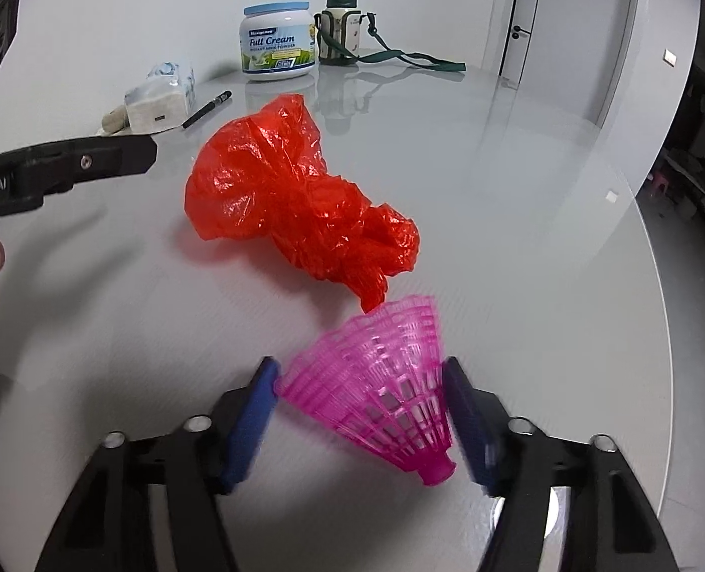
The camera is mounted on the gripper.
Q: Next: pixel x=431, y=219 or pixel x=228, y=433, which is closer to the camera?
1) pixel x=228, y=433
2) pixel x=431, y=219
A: 1
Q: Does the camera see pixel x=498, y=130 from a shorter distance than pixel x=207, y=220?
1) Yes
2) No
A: 2
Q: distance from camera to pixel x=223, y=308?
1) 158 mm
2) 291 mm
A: 1
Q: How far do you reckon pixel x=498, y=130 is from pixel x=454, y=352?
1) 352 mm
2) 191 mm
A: 1
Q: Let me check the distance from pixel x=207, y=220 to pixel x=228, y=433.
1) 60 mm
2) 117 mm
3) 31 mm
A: 2
